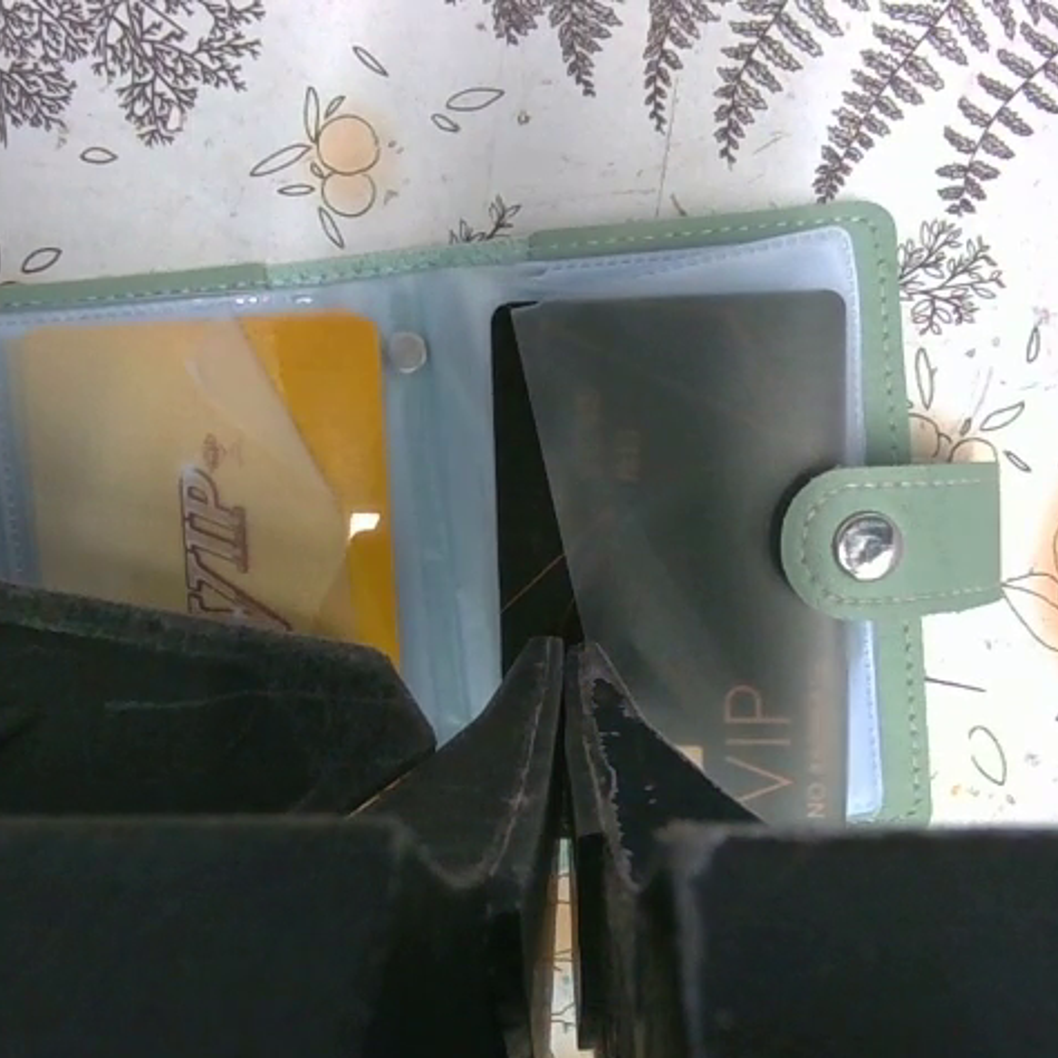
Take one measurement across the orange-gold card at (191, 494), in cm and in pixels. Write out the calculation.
Real span ≈ 5.5 cm
Edge pixels: (30, 503), (386, 484)
Span in the image = √((386 - 30)² + (503 - 484)²) = 357 px
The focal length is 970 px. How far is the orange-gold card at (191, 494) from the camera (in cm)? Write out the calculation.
Depth = focal length · real span / span in the image = 970 · 5.5 / 357 = 14.9 cm
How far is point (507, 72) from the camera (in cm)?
15.7
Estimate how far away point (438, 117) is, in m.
0.157
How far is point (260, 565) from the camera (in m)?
0.152
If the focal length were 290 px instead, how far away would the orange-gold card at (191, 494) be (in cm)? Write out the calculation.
Depth = focal length · real span / span in the image = 290 · 5.5 / 357 = 4.5 cm
